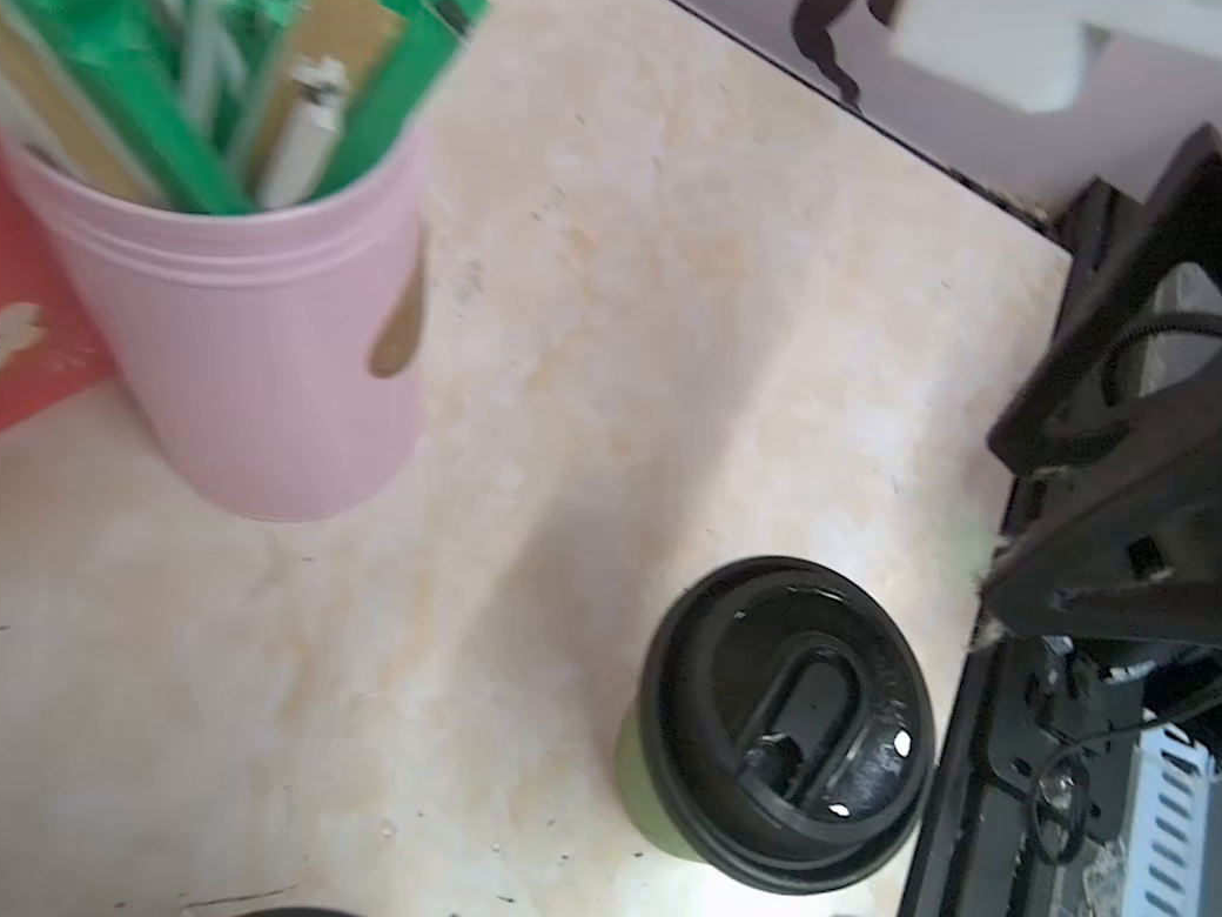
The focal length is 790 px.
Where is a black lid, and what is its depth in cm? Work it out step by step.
Position in the image: (785, 698)
Edge pixels: (640, 724), (932, 724)
Apparent size = 932 − 640 = 292 px
Physical size ≈ 8.2 cm
Distance = focal length × physical size / apparent size = 790 × 8.2 / 292 = 22.2 cm
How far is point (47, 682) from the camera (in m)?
0.276
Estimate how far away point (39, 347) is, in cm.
28.3
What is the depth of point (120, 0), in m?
0.142
